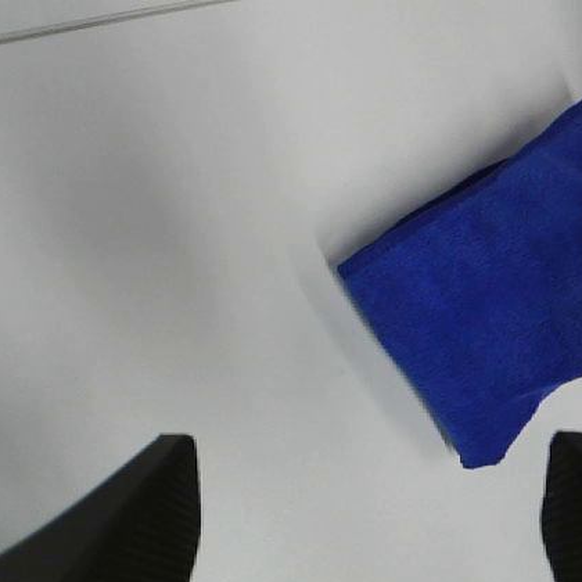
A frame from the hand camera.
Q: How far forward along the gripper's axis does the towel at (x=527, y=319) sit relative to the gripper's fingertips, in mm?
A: About 176 mm.
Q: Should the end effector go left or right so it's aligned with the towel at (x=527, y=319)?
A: Right.
